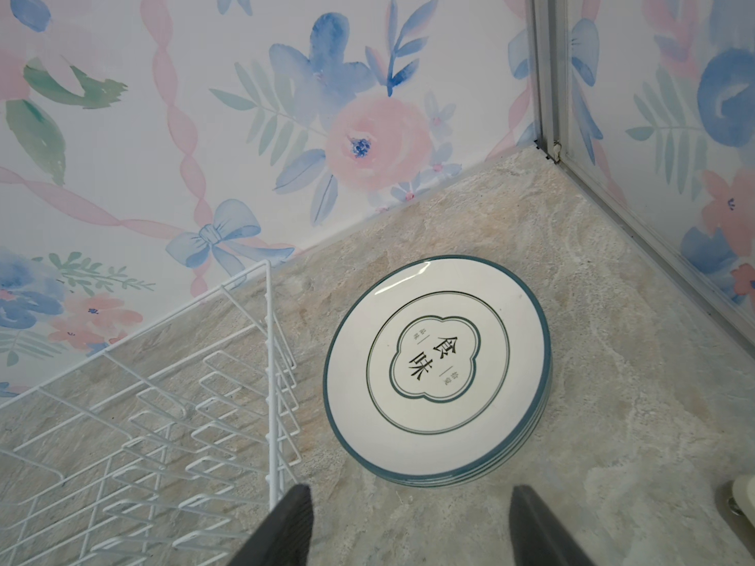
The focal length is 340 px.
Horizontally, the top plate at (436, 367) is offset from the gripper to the right.
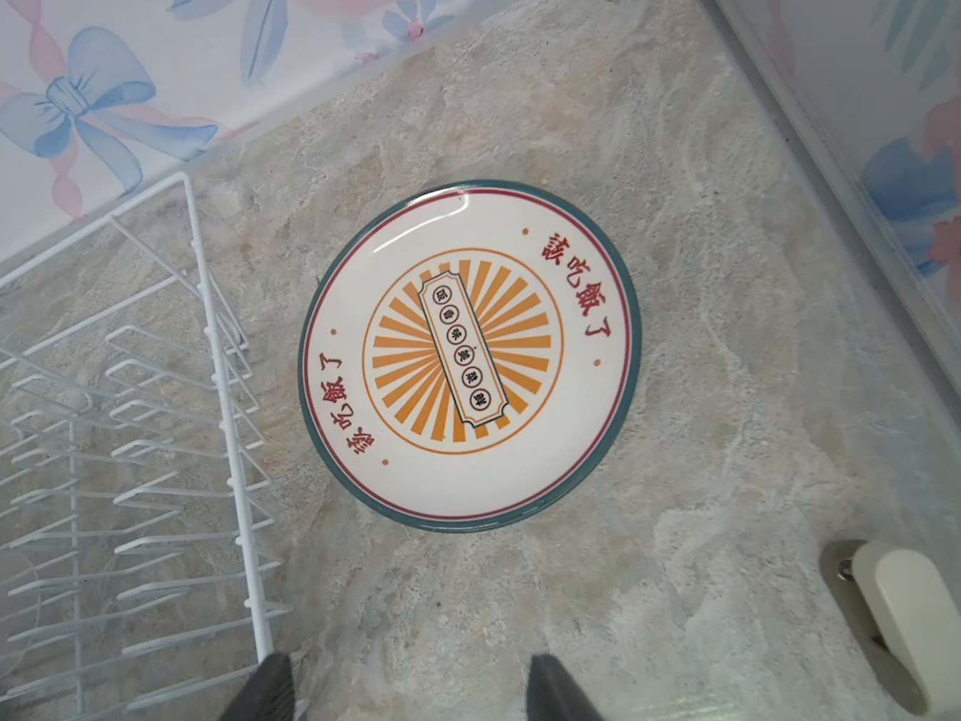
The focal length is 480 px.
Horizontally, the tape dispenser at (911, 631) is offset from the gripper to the right.
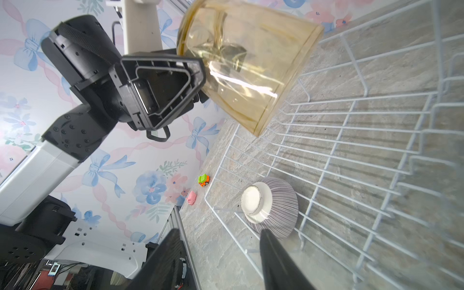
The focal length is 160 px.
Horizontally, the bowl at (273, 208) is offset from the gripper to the right.
